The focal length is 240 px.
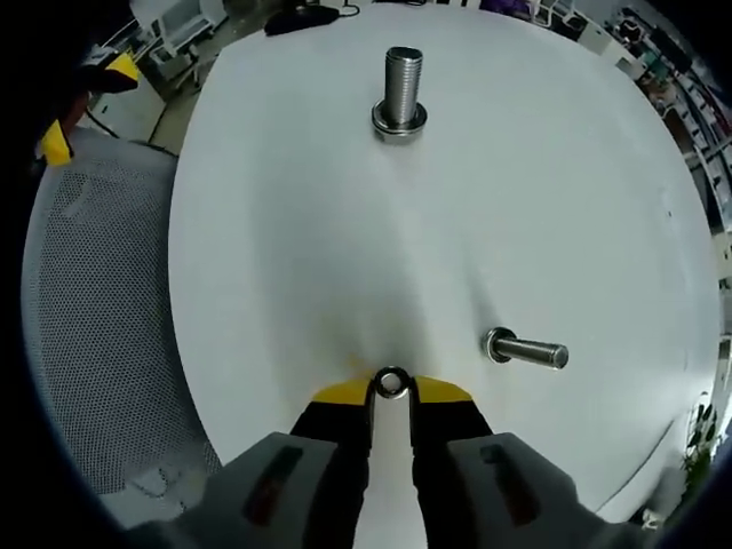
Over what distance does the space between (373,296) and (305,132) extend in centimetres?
13.0

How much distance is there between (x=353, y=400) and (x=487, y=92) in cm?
25.5

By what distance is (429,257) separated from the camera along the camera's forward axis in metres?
0.135

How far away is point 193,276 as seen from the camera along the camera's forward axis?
13.2cm

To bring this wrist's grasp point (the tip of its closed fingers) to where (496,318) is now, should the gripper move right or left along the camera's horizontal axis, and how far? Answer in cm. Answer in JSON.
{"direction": "right", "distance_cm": 5.5}

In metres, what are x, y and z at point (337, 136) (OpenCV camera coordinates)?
(-0.032, -0.096, 0.149)

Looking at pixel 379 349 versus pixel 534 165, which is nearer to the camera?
pixel 379 349

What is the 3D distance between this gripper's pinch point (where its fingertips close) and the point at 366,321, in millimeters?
36

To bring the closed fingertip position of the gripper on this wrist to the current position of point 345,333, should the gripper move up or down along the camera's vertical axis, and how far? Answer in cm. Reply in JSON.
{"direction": "up", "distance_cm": 2.3}

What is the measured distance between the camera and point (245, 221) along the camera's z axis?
13.8cm

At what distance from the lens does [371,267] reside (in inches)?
5.27

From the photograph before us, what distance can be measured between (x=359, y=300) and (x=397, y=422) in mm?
75

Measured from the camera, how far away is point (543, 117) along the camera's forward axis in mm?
160

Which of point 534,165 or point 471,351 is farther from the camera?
point 534,165

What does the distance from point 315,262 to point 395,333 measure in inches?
2.36

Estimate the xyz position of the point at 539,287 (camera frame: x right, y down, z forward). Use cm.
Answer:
(10.0, 0.9, 13.2)

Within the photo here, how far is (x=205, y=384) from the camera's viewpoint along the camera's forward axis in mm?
120

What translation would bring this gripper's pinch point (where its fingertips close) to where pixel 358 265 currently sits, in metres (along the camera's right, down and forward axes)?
(-0.025, -0.059, 0.006)

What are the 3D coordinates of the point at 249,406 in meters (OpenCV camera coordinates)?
(-0.085, 0.084, 0.119)

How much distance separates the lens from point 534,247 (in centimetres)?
13.7

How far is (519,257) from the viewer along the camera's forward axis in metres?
0.136

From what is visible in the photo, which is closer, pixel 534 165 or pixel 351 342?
pixel 351 342

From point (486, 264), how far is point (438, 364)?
64 millimetres

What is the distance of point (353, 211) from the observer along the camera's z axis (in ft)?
0.457

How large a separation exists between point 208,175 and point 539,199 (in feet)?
0.838
